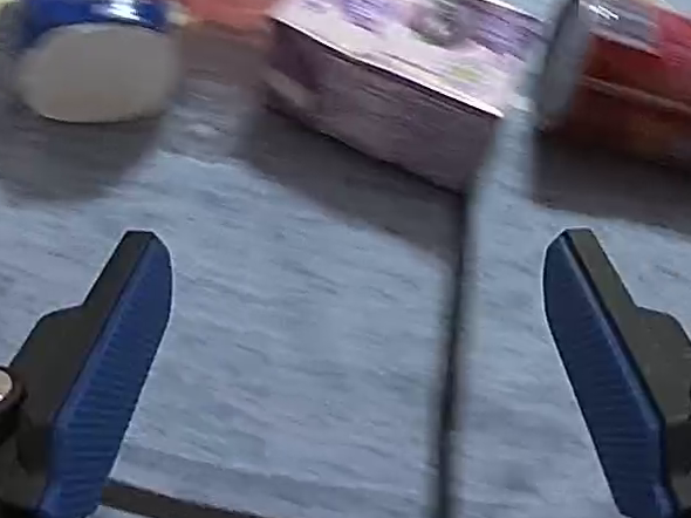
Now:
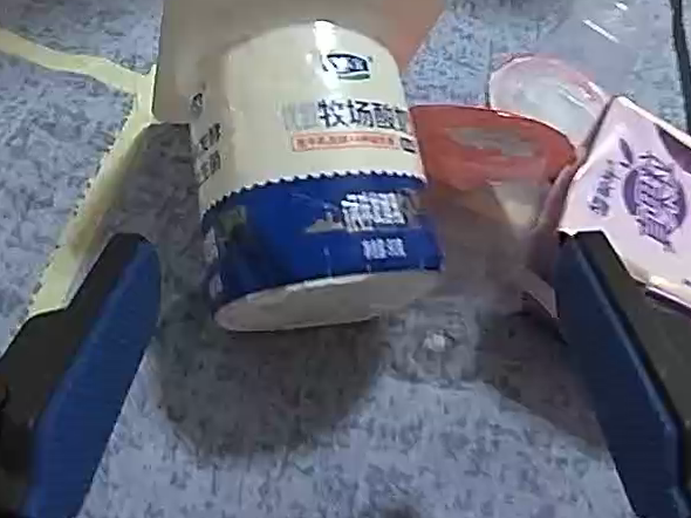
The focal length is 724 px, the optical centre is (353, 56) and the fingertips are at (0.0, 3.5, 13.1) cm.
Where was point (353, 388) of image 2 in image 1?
[132, 158]
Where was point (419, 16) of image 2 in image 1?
out of view
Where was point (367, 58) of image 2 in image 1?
out of view
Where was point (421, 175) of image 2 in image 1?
out of view
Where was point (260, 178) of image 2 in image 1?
out of view
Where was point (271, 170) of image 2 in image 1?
out of view
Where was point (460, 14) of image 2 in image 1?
out of view
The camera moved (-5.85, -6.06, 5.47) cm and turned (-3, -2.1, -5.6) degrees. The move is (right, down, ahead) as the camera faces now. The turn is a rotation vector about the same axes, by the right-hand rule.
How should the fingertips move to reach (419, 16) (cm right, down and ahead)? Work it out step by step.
Match in image 1: out of view, so can't triangulate
Depth by eye ≈ 15.6 cm
Right of the camera = (x − centre x) × depth ÷ focal length = (419 − 353) × 15.6 ÷ 724 = 1.4 cm
Down from the camera = (y − centre y) × depth ÷ focal length = (16 − 56) × 15.6 ÷ 724 = -0.9 cm
Offset = (right, down, depth) − fingertips = (1.4, -0.9, 15.6) − (0.0, 3.5, 13.1) = (1.4, -4.4, 2.5) cm
Would closing now pinch that exact spot? no
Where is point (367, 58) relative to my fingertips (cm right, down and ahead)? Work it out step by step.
Match in image 1: out of view, so can't triangulate
Depth by eye ≈ 14.6 cm
Right of the camera = (x − centre x) × depth ÷ focal length = (367 − 353) × 14.6 ÷ 724 = 0.3 cm
Down from the camera = (y − centre y) × depth ÷ focal length = (58 − 56) × 14.6 ÷ 724 = 0.0 cm
Offset = (right, down, depth) − fingertips = (0.3, 0.0, 14.6) − (0.0, 3.5, 13.1) = (0.3, -3.5, 1.5) cm
Would closing now pinch that exact spot? no
